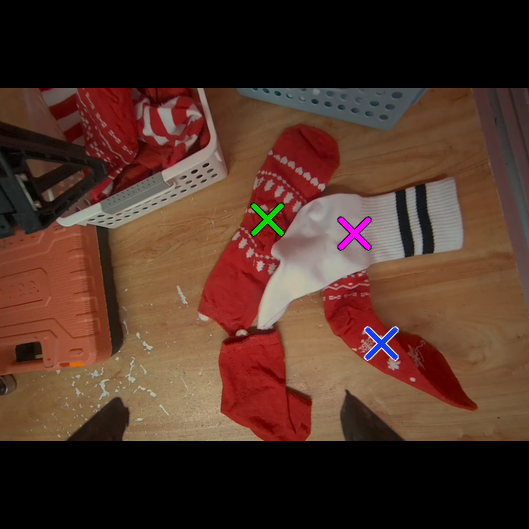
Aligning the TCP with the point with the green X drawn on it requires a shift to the right.
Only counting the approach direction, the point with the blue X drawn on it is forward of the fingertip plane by 0.106 metres.
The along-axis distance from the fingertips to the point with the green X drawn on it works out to 0.208 metres.
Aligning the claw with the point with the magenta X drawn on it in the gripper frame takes 0.132 metres right and 0.022 metres up.
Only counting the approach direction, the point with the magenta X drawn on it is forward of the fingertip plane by 0.182 metres.
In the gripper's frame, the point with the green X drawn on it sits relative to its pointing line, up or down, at 0.031 metres up.
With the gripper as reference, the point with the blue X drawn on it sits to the right.
